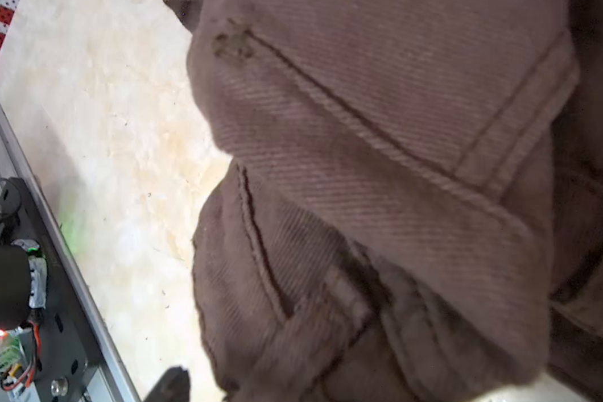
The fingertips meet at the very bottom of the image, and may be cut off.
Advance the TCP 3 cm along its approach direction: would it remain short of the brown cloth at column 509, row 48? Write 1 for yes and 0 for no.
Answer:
0
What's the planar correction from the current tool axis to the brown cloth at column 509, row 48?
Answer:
right 45 mm, up 76 mm
